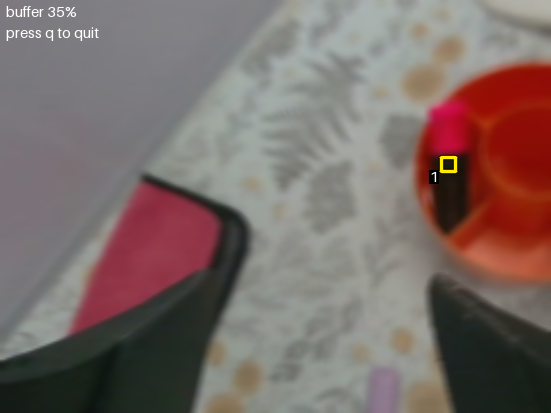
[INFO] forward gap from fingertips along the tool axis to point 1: 0.138 m
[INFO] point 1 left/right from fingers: right 0.083 m
